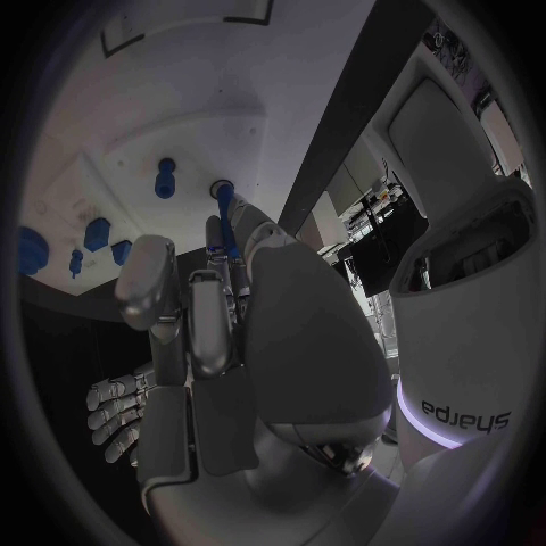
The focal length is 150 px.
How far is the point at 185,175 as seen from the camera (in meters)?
0.10

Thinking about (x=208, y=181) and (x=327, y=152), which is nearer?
(x=208, y=181)

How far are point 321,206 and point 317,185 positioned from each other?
4.307 ft

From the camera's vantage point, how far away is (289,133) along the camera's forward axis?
10.5cm

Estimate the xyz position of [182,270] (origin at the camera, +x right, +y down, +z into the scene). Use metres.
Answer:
(-0.155, -0.003, 0.249)

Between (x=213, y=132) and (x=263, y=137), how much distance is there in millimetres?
38

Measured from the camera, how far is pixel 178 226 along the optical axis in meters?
0.14

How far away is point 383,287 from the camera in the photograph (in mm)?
878

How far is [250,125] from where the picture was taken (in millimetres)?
85

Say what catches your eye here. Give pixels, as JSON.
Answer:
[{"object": "slim blue peg", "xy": [225, 217]}]

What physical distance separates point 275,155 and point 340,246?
67.04 inches

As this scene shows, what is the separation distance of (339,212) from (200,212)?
104.5cm

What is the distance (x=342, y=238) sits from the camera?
1451 millimetres

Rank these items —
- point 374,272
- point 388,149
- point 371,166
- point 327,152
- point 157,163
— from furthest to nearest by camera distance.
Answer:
point 374,272, point 371,166, point 388,149, point 327,152, point 157,163

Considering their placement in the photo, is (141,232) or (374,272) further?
(374,272)

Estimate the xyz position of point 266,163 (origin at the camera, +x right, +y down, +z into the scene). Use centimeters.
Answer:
(-0.2, -7.9, 12.6)

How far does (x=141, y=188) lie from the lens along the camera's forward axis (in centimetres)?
8.5

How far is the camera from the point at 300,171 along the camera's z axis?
157mm
